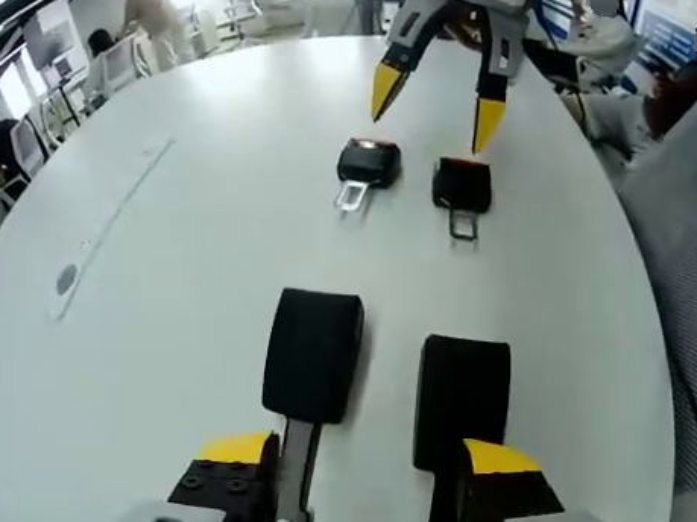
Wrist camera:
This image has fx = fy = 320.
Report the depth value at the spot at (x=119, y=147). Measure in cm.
40.7 centimeters.
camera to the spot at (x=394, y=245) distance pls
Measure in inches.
9.5 inches.
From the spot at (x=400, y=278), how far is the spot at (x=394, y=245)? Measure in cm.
3.0 centimeters.
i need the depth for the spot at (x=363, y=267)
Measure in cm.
23.2 centimeters.
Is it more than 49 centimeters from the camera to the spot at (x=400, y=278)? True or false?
False.
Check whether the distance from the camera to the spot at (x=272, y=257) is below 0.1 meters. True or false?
False.
